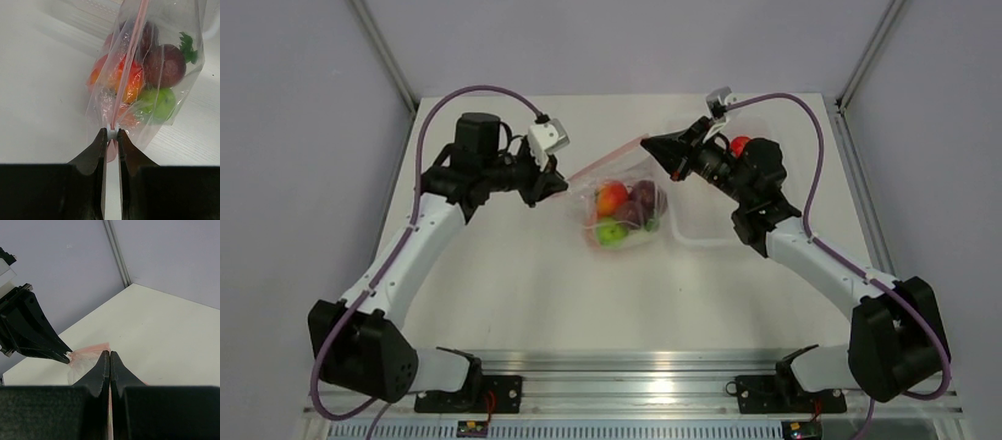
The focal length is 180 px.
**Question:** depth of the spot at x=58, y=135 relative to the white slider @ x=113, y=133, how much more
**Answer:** 0.24 m

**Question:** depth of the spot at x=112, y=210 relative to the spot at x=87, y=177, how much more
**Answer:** 0.29 m

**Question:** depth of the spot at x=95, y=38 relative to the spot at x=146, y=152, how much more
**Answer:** 0.06 m

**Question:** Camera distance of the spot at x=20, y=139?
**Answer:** 0.39 m

